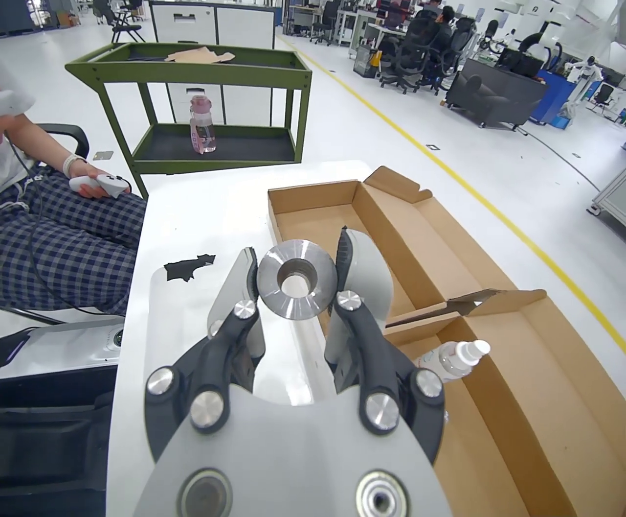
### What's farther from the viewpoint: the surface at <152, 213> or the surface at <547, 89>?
the surface at <547, 89>

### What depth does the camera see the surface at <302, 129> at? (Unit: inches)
about 33.9 in

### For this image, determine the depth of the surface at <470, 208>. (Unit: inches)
about 67.6 in

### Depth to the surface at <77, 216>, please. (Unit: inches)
about 20.9 in

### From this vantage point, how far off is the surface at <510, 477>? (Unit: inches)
about 10.1 in

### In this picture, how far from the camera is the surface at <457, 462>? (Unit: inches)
about 10.6 in

